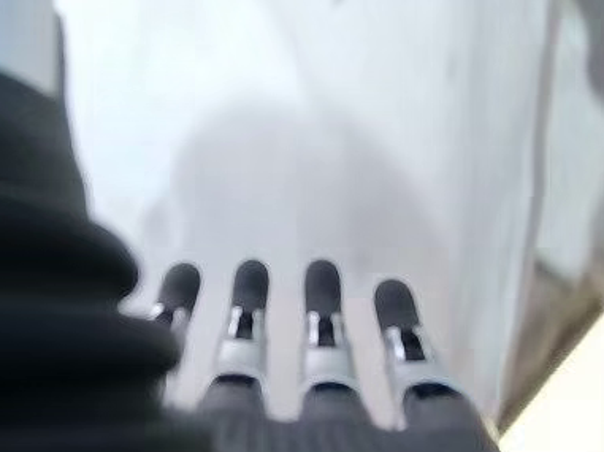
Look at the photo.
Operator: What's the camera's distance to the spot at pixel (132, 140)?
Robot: Approx. 292 mm.
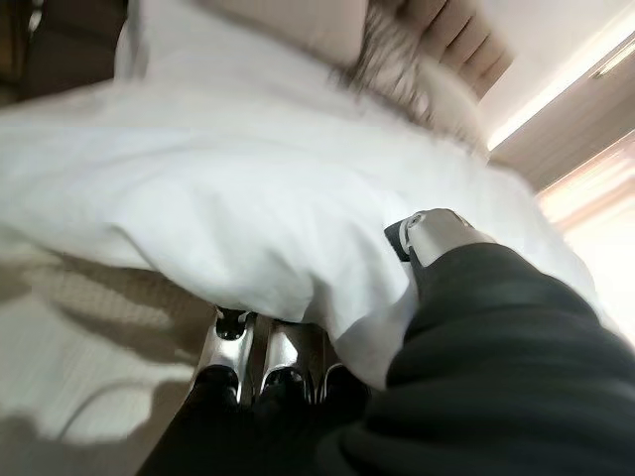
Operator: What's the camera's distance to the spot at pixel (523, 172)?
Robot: Approx. 2753 mm.
